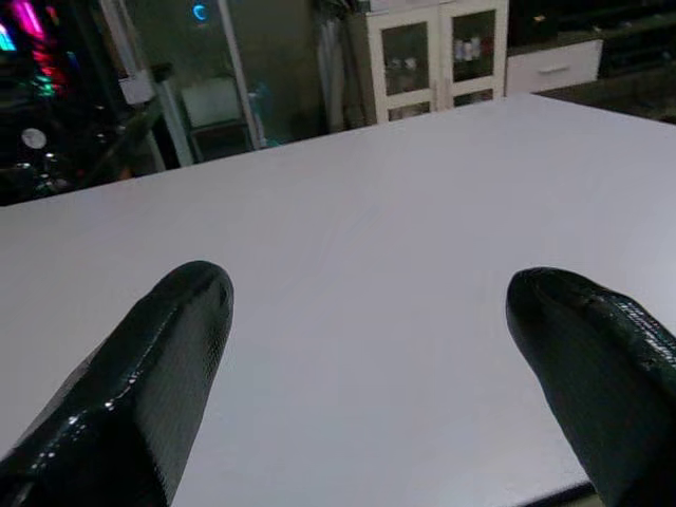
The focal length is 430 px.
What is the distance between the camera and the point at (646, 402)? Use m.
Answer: 0.062 meters.
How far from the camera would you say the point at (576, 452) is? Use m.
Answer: 0.082 meters.
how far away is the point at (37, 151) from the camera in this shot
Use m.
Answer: 0.931 meters.
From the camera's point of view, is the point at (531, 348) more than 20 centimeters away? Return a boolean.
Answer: False
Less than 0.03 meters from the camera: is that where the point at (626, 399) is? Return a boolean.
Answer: False
